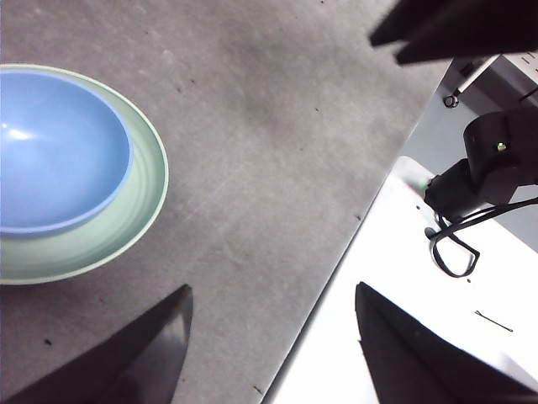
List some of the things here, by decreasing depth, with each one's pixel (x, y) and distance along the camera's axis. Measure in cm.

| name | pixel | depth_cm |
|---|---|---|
| blue bowl | [65, 154] | 30.9 |
| light green plate | [96, 242] | 28.6 |

